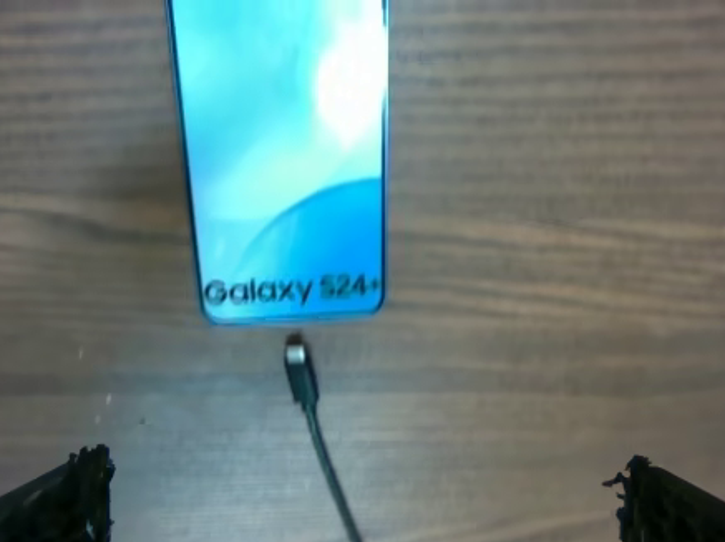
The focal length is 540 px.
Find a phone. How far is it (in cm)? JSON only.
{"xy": [277, 58], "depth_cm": 18.9}
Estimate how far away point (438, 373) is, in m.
0.252
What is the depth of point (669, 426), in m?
0.288
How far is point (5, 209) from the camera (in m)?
0.196
